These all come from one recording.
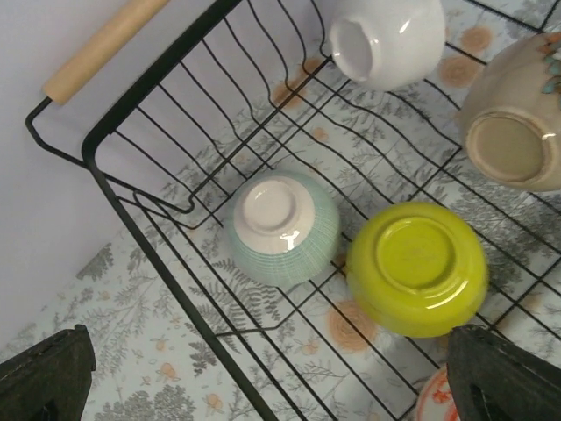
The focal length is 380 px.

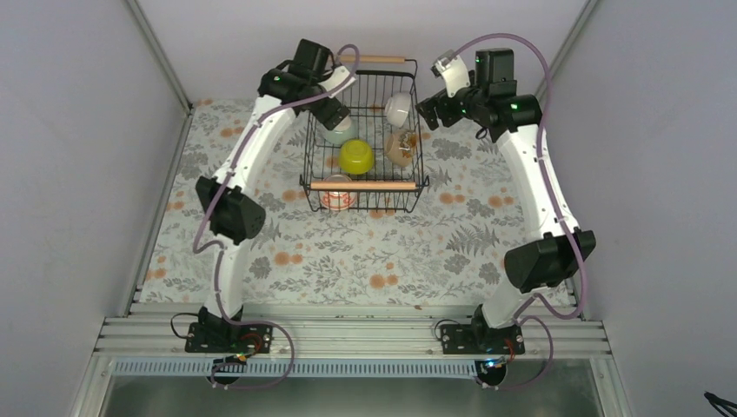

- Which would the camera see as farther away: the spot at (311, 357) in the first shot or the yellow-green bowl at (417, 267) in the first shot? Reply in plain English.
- That would be the spot at (311, 357) in the first shot.
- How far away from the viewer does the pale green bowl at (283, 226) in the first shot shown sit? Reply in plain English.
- 12.2 inches from the camera.
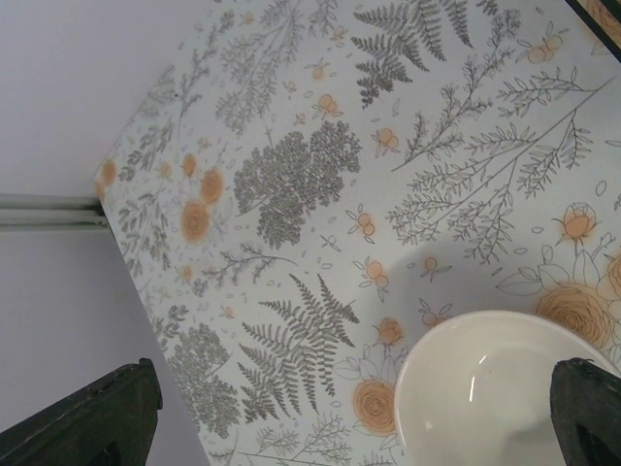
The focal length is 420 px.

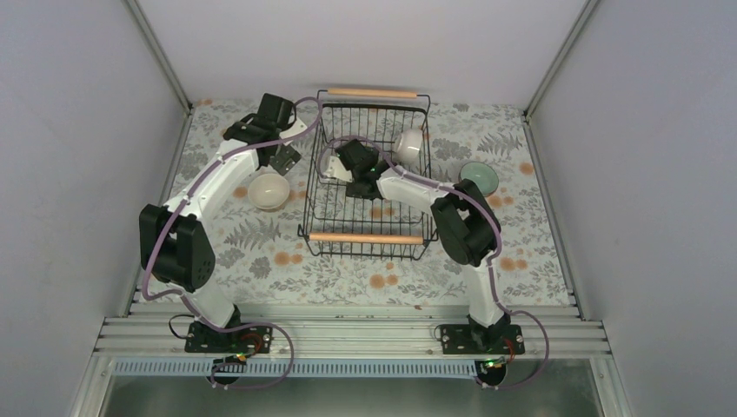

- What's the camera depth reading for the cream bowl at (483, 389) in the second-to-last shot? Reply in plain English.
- Somewhere near 9.6 inches.
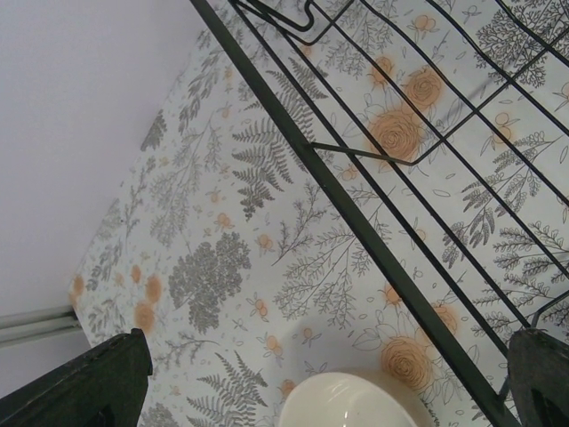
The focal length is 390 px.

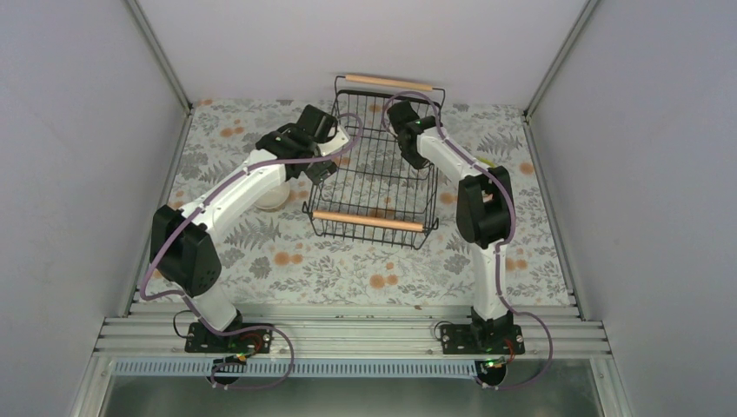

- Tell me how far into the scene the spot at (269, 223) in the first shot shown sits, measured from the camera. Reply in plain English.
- 12.4 inches or so.
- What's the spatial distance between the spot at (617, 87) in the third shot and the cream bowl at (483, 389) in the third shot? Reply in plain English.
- Estimated: 7.3 inches.
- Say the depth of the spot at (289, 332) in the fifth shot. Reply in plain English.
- 13.7 inches.
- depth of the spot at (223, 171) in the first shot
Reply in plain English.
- Around 17.3 inches.
